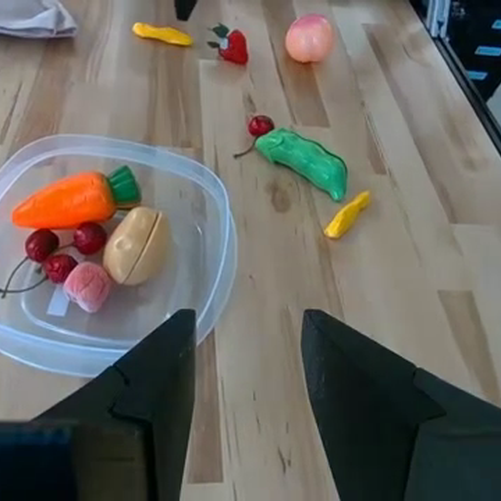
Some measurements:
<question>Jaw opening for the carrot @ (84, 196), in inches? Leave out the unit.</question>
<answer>1.4</answer>
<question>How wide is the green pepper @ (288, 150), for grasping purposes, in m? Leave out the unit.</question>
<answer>0.032</answer>
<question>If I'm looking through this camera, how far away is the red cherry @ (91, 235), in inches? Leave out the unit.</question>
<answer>12.5</answer>
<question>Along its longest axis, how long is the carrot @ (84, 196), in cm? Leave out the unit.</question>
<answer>9.2</answer>
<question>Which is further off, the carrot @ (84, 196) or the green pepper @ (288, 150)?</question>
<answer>green pepper</answer>
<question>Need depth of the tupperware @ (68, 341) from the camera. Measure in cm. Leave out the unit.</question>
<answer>29.5</answer>
